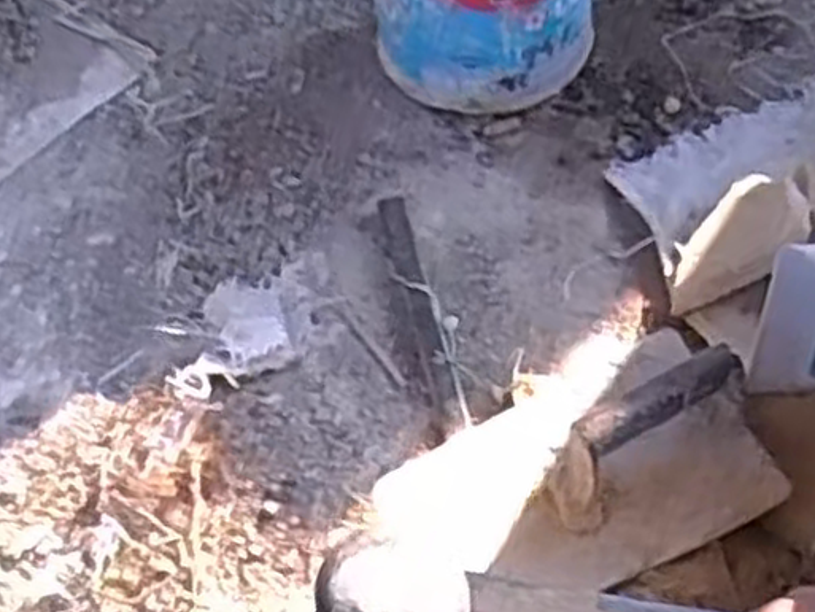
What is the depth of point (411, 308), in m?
0.806
